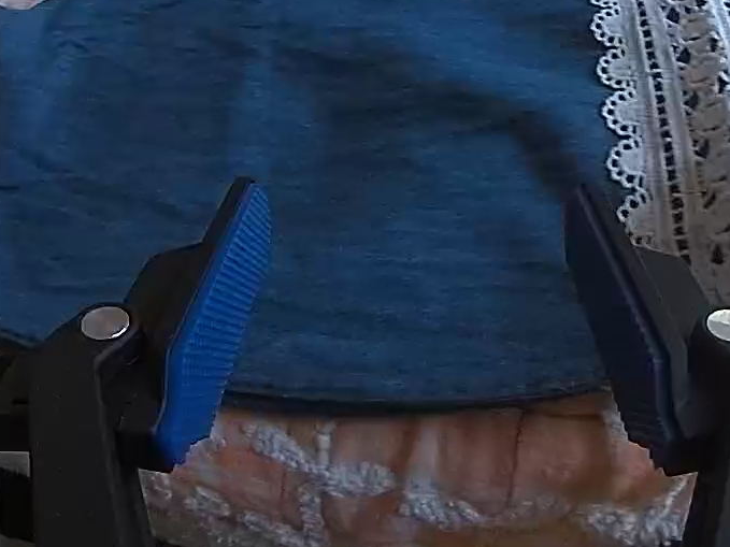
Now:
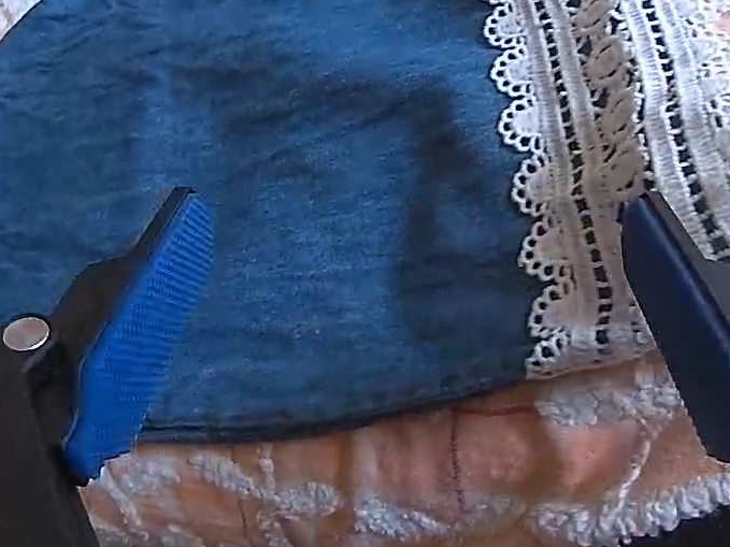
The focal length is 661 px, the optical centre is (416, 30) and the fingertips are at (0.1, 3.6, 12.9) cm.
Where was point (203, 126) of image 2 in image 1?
[303, 106]
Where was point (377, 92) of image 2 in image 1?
[488, 106]
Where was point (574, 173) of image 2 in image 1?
[674, 214]
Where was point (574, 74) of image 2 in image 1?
[679, 123]
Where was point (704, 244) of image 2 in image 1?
out of view
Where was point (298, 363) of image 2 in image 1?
[379, 345]
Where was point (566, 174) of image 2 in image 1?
[666, 213]
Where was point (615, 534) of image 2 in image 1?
[657, 536]
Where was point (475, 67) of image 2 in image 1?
[587, 101]
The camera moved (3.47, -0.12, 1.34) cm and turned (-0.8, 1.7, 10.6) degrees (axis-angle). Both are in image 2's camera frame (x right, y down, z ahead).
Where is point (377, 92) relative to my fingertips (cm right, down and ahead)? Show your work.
In image 1: (488, 106)
Lens distortion: small
With the camera's turn undone = (488, 106) rotated by (0.8, -1.7, -10.6) degrees = (480, 84)
Shift in x = 480 - 377 = 103 px
Pixels from centre = 480 - 416 = 64 px
Depth = (focal length * move right - pixels from centre * move ahead) / shift = (661 * 3.47 - 64 * 1.34) / 103 = (2293.67 - 85.76) / 103 = 2207.91 / 103 = 21.4 cm
Right of the camera = (x - centre x) * depth / focal length = (377 - 416) * 21.4 / 661 = -1.3 cm
Down from the camera = (y - centre y) * depth / focal length = (92 - 30) * 21.4 / 661 = 2.0 cm
From the fingertips = (right, down, depth) - fingertips = (-1.3, 2.0, 21.4) - (0.1, 3.6, 12.9) = (-1.4, -1.6, 8.5) cm
Between the fingers? no
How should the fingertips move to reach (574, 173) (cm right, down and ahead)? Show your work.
In image 1: (674, 214)
Lens distortion: too large to triangulate
Estimated depth: about 16.4 cm
Right of the camera: about 4.1 cm
Down from the camera: about 3.7 cm
From the fingertips = (right, down, depth) - fingertips = (4.1, 3.7, 16.4) - (0.1, 3.6, 12.9) = (4.0, 0.1, 3.5) cm
Between the fingers? no
